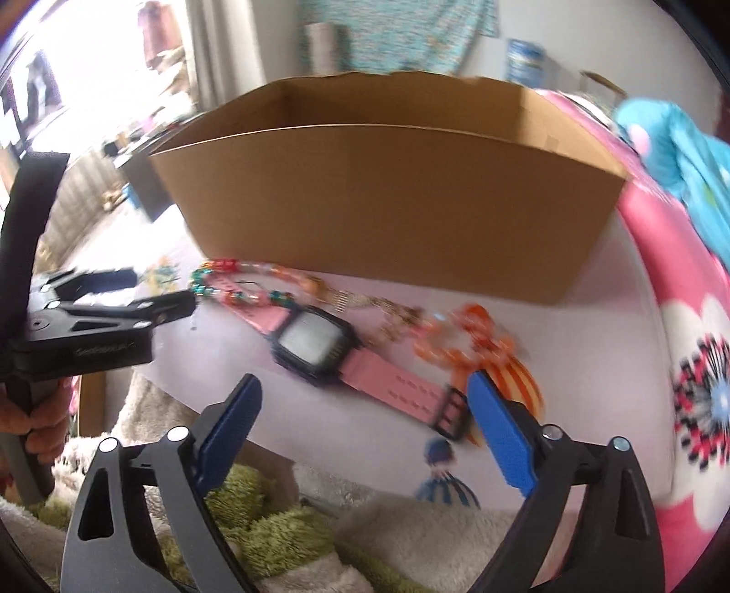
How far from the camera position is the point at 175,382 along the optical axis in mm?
192

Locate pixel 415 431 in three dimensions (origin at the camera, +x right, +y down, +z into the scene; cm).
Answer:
(3.3, 8.2, 16.1)

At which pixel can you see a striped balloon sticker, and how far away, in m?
(516, 370), 0.168 m

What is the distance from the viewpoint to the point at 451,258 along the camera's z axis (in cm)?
19.4

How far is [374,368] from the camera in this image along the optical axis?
0.579 feet

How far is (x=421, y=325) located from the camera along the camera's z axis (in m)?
0.20

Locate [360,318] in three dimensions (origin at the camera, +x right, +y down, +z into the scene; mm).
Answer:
(-2, 13, 214)

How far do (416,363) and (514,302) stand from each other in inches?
3.97

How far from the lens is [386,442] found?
15.9cm

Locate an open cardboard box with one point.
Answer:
(388, 200)

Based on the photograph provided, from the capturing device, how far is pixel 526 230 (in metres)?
0.15

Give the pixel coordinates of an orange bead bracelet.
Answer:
(461,338)

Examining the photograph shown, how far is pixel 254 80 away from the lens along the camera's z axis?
4.022 ft

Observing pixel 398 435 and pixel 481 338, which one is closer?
pixel 398 435

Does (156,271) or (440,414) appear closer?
(440,414)

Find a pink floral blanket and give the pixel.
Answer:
(703, 365)

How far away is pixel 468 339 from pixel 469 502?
0.375 feet

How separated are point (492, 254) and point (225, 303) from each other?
220 mm

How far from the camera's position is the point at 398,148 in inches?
5.08

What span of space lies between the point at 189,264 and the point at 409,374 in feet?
0.85

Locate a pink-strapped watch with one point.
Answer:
(320, 342)

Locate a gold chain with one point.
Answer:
[388,309]

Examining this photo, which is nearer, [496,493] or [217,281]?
[496,493]
